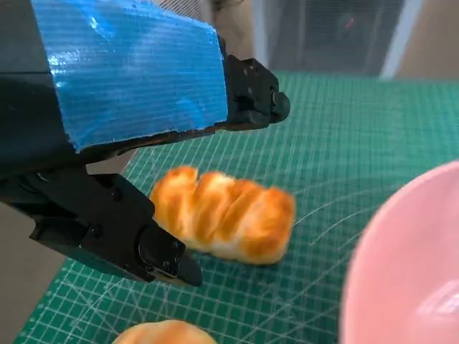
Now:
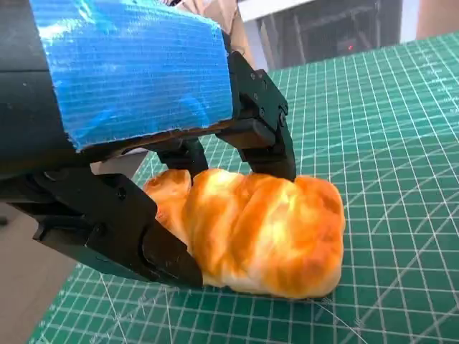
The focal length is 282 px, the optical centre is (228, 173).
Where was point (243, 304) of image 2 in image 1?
[221, 266]
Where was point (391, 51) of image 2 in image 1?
[370, 85]
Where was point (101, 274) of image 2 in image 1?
hidden
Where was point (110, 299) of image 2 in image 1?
hidden
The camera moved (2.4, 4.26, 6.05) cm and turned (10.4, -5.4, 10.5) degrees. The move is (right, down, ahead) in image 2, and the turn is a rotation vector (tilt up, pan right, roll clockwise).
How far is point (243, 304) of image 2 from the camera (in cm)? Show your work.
Match in image 1: (221, 266)
Lens distortion: small
Without the rotation = (221, 266) rotated by (-10.4, 5.4, -10.5) degrees = (272, 325)
Shift in x = 272 - 243 = 29 px
Pixels from centre = 272 - 228 = 44 px
Depth = (focal length * move right - pixels from centre * move ahead) / shift = (282 * 2.4 - 44 * 6.05) / 29 = (676.8 - 266.2) / 29 = 410.6 / 29 = 14.2 cm
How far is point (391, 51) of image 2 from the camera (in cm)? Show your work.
Match in image 1: (370, 85)
Lens distortion: small
Without the rotation = (370, 85) rotated by (-10.4, 5.4, -10.5) degrees = (383, 109)
Shift in y = 109 - 51 = 58 px
Pixels from centre = 109 - 173 = -64 px
Depth = (focal length * move down - pixels from centre * move ahead) / shift = (282 * 4.26 - (-64) * 6.05) / 58 = (1201.32 - (-387.2)) / 58 = 1588.52 / 58 = 27.4 cm
